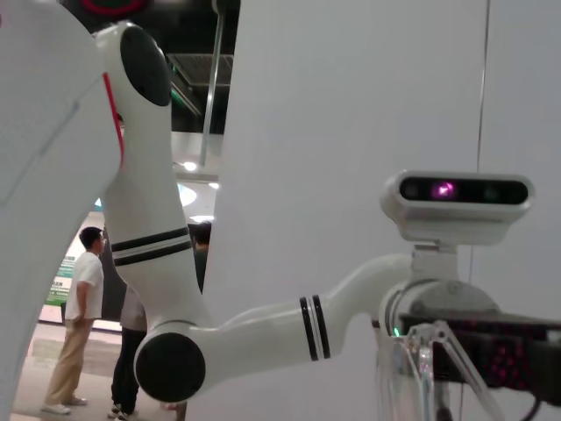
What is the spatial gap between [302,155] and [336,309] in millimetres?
399

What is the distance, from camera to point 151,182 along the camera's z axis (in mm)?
446

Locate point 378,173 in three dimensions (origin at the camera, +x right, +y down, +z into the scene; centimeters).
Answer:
(13.8, -5.9, 80.1)

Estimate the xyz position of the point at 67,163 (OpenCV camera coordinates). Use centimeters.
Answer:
(-13.3, -3.0, 32.4)

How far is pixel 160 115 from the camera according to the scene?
0.447 m

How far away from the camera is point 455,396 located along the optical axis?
0.735 metres

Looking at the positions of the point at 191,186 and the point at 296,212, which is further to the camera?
the point at 191,186

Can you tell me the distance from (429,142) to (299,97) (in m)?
0.213

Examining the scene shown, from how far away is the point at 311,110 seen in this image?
0.833 meters

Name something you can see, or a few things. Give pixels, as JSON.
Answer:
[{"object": "glasses", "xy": [420, 373]}]

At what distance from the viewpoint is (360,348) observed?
0.769 meters

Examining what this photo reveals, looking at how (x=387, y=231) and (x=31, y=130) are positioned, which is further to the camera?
(x=387, y=231)

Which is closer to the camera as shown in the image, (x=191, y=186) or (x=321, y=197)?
(x=321, y=197)

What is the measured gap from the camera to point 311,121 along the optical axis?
0.830 meters

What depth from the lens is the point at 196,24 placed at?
388.1 cm

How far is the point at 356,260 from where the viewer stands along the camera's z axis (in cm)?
78.3

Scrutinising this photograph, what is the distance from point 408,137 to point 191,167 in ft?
12.857

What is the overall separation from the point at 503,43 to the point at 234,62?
41.5cm
